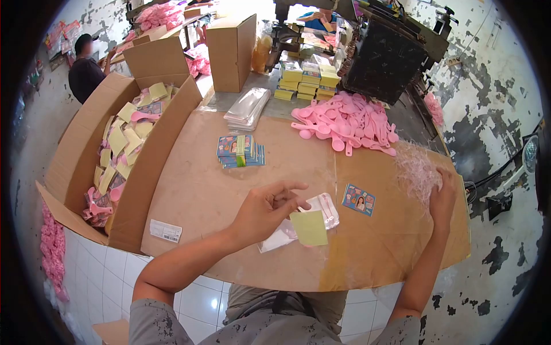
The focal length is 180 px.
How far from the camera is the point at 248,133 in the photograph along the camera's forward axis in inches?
18.72

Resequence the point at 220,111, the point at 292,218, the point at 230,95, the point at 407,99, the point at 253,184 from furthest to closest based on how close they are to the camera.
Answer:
the point at 407,99 → the point at 230,95 → the point at 220,111 → the point at 253,184 → the point at 292,218

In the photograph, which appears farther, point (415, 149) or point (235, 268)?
point (415, 149)

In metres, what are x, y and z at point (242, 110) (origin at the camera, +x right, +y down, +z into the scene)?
(-0.113, -0.180, 0.494)

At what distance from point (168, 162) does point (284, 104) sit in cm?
40.7

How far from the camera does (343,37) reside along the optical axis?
46.3 cm

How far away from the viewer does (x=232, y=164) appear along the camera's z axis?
42.8 centimetres

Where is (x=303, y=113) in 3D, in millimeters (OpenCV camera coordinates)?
(73, -177, 527)

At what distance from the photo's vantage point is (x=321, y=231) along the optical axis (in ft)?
1.00

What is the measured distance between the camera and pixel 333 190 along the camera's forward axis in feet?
1.40

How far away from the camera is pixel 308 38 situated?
0.97 m

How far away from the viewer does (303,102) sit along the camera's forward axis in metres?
0.58

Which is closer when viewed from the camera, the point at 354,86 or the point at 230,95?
the point at 354,86

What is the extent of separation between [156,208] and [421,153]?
908 millimetres

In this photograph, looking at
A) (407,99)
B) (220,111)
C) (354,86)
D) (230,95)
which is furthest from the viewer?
(407,99)

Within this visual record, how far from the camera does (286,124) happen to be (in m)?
0.51

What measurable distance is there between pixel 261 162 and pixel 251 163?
0.086 ft

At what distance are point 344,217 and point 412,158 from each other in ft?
1.25

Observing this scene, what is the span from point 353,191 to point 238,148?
31.7cm

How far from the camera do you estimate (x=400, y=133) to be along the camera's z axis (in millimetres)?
572

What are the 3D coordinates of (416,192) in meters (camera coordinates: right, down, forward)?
(0.444, 0.069, 0.445)

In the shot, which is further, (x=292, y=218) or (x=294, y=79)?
(x=294, y=79)

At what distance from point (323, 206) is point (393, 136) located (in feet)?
1.32
